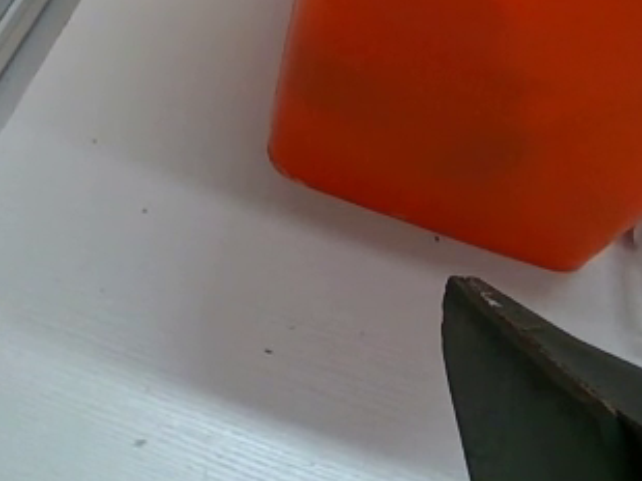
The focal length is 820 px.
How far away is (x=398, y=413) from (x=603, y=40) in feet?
0.745

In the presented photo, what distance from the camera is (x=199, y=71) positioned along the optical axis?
0.566m

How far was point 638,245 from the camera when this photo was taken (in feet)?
1.852

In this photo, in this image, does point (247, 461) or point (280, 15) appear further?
point (280, 15)

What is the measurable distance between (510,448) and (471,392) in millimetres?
19

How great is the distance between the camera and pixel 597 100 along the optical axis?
0.413m

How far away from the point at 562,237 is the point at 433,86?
0.146 meters

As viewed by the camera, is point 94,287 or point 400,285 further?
point 400,285

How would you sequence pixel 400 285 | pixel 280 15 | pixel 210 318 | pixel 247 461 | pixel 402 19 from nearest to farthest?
pixel 402 19 → pixel 247 461 → pixel 210 318 → pixel 400 285 → pixel 280 15

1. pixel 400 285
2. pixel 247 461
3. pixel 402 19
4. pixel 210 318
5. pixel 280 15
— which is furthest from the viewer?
pixel 280 15

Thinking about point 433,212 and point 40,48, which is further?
point 40,48

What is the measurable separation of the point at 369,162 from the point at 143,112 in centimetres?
15.8

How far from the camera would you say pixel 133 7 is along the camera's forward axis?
58.2 centimetres

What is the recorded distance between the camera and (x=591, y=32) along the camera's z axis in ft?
1.240

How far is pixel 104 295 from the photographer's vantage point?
465mm

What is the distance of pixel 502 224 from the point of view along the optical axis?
51.9cm

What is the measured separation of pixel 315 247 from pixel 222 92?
0.134m

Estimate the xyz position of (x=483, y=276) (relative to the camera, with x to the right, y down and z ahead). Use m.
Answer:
(0.103, 0.023, 0.534)

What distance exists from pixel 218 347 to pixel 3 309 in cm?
12.4

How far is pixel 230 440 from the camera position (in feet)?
1.446

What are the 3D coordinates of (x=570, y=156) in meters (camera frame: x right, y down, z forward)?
(0.134, -0.046, 0.453)

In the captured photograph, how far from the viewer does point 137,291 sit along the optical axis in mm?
471

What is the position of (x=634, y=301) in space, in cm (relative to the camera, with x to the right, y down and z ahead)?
(20.2, 3.9, 55.1)
